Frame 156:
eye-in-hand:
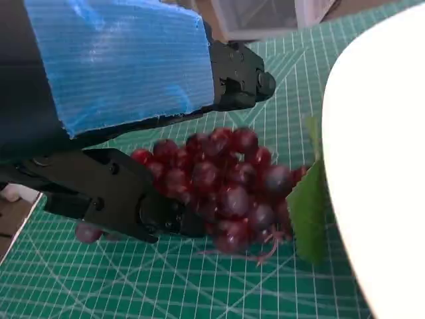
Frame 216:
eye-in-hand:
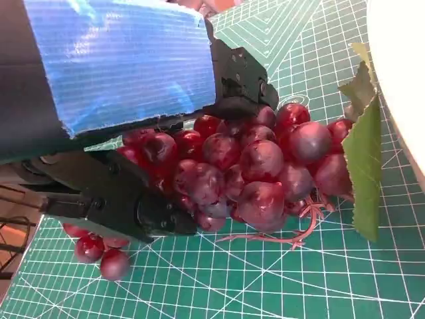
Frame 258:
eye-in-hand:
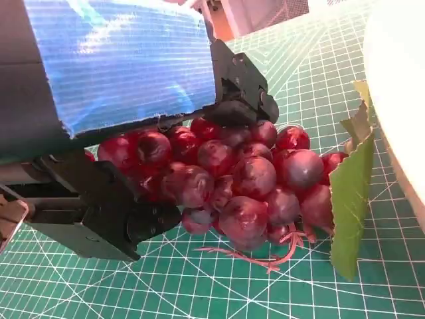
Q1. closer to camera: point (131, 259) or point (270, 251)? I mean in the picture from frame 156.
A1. point (270, 251)

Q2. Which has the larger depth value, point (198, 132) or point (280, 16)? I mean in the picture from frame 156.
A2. point (280, 16)

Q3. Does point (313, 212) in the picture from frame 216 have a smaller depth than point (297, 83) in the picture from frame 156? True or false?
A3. true

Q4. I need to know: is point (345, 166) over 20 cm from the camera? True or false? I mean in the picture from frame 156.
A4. false

